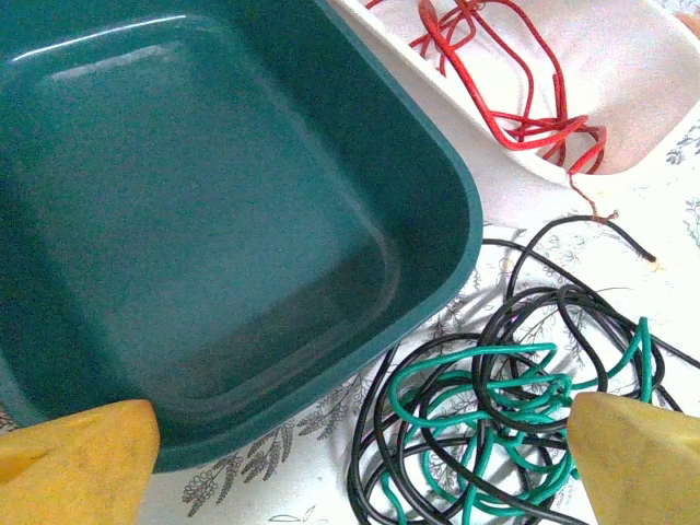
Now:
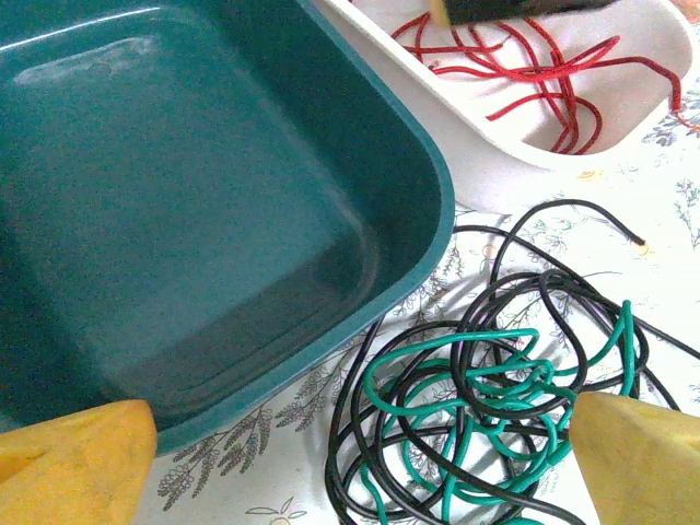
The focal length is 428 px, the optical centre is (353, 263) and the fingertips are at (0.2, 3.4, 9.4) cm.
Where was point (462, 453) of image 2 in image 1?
[484, 464]
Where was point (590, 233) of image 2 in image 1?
[603, 249]
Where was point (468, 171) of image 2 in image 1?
[484, 183]
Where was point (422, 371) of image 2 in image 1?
[443, 382]
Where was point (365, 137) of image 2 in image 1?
[388, 146]
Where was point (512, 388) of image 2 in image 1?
[531, 402]
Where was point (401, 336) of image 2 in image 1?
[422, 348]
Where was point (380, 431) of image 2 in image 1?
[401, 440]
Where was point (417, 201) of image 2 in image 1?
[443, 216]
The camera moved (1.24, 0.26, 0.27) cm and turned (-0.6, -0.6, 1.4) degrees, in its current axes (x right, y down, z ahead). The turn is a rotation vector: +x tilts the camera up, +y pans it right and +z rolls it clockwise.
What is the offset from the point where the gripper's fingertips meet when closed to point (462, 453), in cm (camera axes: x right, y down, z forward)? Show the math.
In image 1: (484, 464)
Lens distortion: small
Without the rotation = (484, 464) rotated by (0.6, 0.6, -1.4) degrees = (493, 456)
Shift in x = 493 - 462 = 31 px
Pixels from centre = 493 - 353 = 140 px
Depth = (focal length * move right - pixels from centre * move ahead) / shift = (428 * 1.24 - 140 * 0.27) / 31 = (530.72 - 37.8) / 31 = 492.92 / 31 = 15.9 cm
Right of the camera = (x - centre x) * depth / focal length = (462 - 353) * 15.9 / 428 = 4.0 cm
Down from the camera = (y - centre y) * depth / focal length = (453 - 263) * 15.9 / 428 = 7.1 cm
Offset = (right, down, depth) - fingertips = (4.0, 7.1, 15.9) - (0.2, 3.4, 9.4) = (3.8, 3.7, 6.5) cm
If I closed now, would that point be between the fingertips? no
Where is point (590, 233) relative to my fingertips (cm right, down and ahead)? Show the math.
In image 1: (603, 249)
Lens distortion: small
Without the rotation = (603, 249) rotated by (0.6, 0.6, -1.4) degrees = (609, 238)
Shift in x = 609 - 590 = 19 px
Pixels from centre = 609 - 353 = 256 px
Depth = (focal length * move right - pixels from centre * move ahead) / shift = (428 * 1.24 - 256 * 0.27) / 19 = (530.72 - 69.12) / 19 = 461.6 / 19 = 24.3 cm
Right of the camera = (x - centre x) * depth / focal length = (590 - 353) * 24.3 / 428 = 13.5 cm
Down from the camera = (y - centre y) * depth / focal length = (233 - 263) * 24.3 / 428 = -1.7 cm
Offset = (right, down, depth) - fingertips = (13.5, -1.7, 24.3) - (0.2, 3.4, 9.4) = (13.3, -5.1, 14.9) cm
If I closed now, would that point be between the fingertips? no
